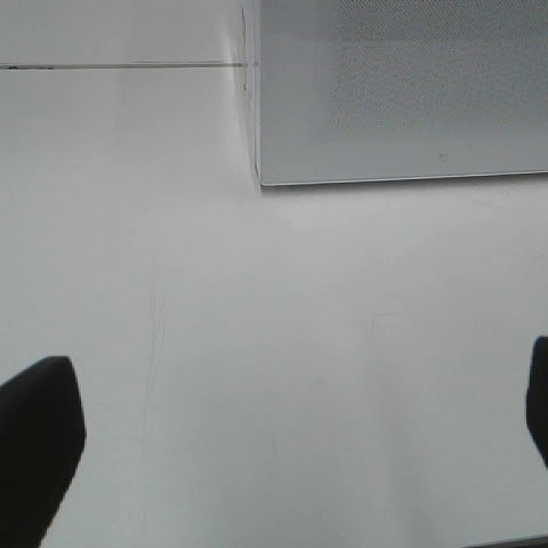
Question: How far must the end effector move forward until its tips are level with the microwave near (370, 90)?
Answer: The fingertips would draw level with the microwave near (370, 90) after a forward move of 38 centimetres.

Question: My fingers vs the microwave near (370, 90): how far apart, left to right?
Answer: Compared with the fingertips, the microwave near (370, 90) sits off to the side by 6 centimetres to the right.

